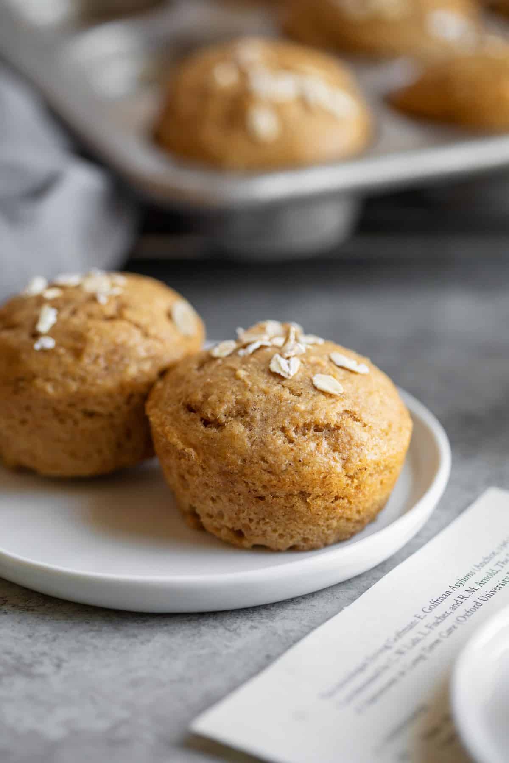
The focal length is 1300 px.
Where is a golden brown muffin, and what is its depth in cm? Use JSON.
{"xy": [280, 438], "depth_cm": 33.0}
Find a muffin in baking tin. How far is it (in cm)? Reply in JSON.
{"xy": [262, 107], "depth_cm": 47.4}
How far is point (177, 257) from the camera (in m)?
0.54
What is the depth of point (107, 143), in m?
0.49
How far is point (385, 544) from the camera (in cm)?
33.1
